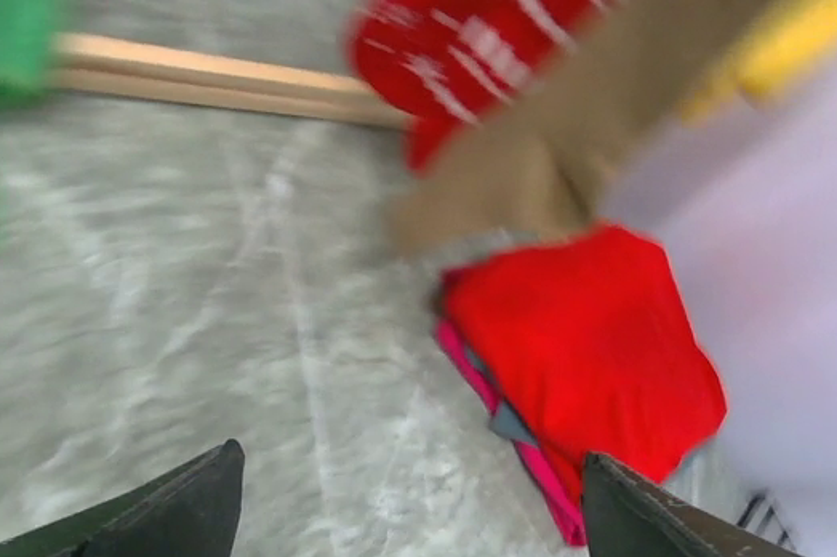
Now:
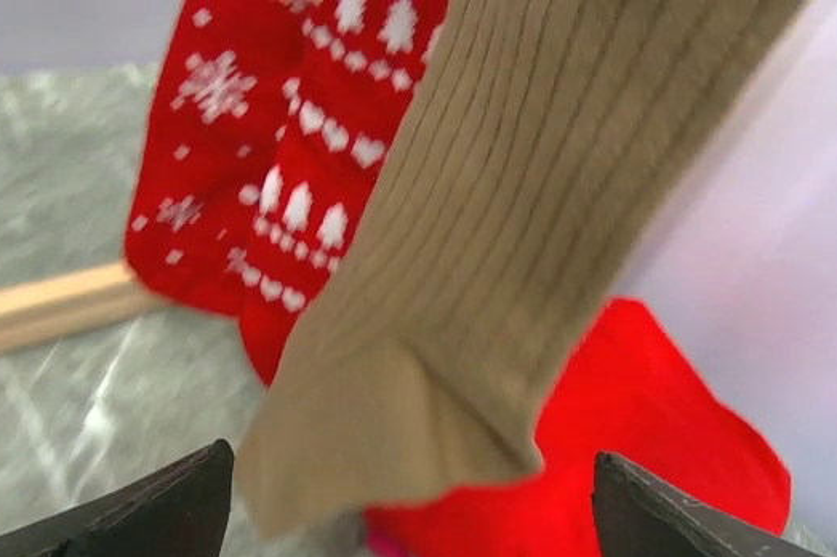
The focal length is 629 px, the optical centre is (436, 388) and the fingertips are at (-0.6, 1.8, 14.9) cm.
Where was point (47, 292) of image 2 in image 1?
[275, 75]
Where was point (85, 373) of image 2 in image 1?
[271, 148]
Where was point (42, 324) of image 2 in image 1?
[259, 97]
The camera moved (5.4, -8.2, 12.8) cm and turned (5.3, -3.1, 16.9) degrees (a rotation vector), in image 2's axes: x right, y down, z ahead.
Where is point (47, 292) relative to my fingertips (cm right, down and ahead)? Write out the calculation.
Same point in image 1: (275, 75)
Lens distortion: small
Without the rotation = (275, 75) rotated by (-5.3, 3.1, -16.9) degrees = (244, 199)
Disparity in x = 244 - 47 = 197 px
Pixels from centre = 244 - 436 = -192 px
Depth = (focal length * move right - pixels from centre * move ahead) / disparity = (629 * 5.4 - (-192) * 12.8) / 197 = (3396.6 - (-2457.6)) / 197 = 5854.2 / 197 = 29.7 cm
Right of the camera ~ -18.6 cm
Down from the camera ~ -4.6 cm
From the fingertips = (right, down, depth) - fingertips = (-18.6, -4.6, 29.7) - (-0.6, 1.8, 14.9) = (-18.0, -6.4, 14.8) cm
Is that point where the fingertips would close? no
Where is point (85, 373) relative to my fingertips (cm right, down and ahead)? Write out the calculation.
Same point in image 1: (271, 148)
Lens distortion: small
Without the rotation = (271, 148) rotated by (-5.3, 3.1, -16.9) degrees = (259, 265)
Disparity in x = 259 - 85 = 174 px
Pixels from centre = 259 - 436 = -177 px
Depth = (focal length * move right - pixels from centre * move ahead) / disparity = (629 * 5.4 - (-177) * 12.8) / 174 = (3396.6 - (-2265.6)) / 174 = 5662.2 / 174 = 32.5 cm
Right of the camera ~ -18.3 cm
Down from the camera ~ -0.8 cm
From the fingertips = (right, down, depth) - fingertips = (-18.3, -0.8, 32.5) - (-0.6, 1.8, 14.9) = (-17.7, -2.6, 17.6) cm
Is that point where the fingertips would close? no
